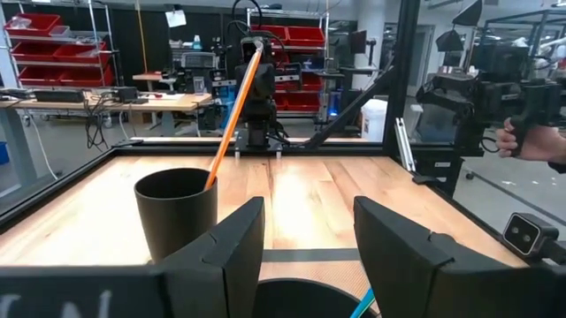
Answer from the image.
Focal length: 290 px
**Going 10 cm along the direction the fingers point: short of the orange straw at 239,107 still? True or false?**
true

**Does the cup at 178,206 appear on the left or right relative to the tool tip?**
left

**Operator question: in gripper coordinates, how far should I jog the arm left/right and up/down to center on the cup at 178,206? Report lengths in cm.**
10.4 cm left, 6.6 cm down

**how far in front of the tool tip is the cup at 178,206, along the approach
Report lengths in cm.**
12.5 cm

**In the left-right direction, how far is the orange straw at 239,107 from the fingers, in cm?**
5.7 cm left

